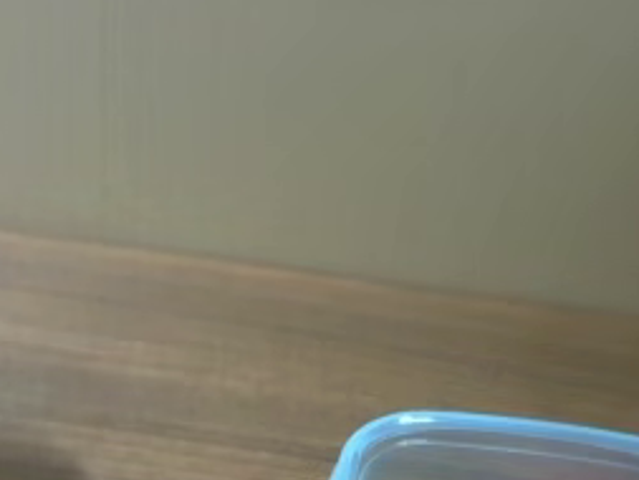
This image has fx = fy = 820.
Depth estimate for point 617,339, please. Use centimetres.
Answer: Point 617,339 sits about 57.8 cm away.
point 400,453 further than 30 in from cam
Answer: no
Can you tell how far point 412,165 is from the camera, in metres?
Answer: It's roughly 0.606 m from the lens.
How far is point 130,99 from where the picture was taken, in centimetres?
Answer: Maybe 61.7 cm.
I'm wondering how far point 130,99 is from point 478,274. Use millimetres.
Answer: roughly 287 mm
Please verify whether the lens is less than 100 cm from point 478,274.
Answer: yes
